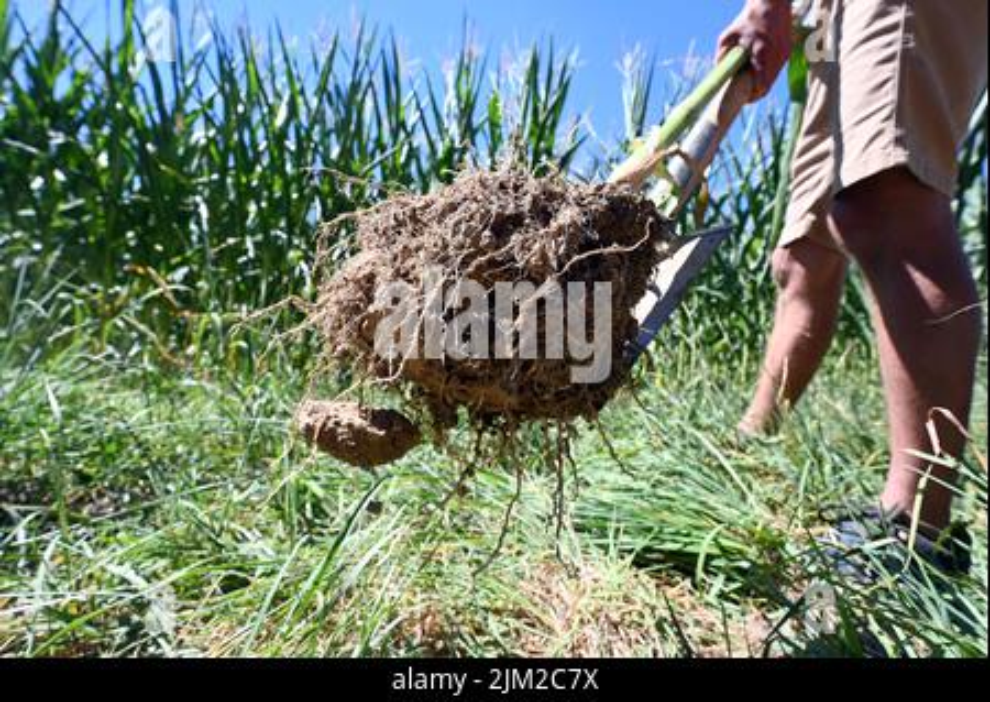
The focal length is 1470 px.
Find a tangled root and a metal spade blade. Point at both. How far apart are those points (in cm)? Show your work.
Tangled root: at (491, 258), depth ≈ 112.9 cm
Metal spade blade: at (672, 284), depth ≈ 125.6 cm
Difference in the image plane ≈ 15.5 cm
Depth difference = 125.6 - 112.9 = 12.7 cm
Total distance = sqrt(difference in the image plane^2 + depth difference^2) = sqrt(15.5^2 + 12.7^2) = 20.0 cm
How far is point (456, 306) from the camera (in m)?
1.122
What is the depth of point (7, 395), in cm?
160.3
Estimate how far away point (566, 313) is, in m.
1.124
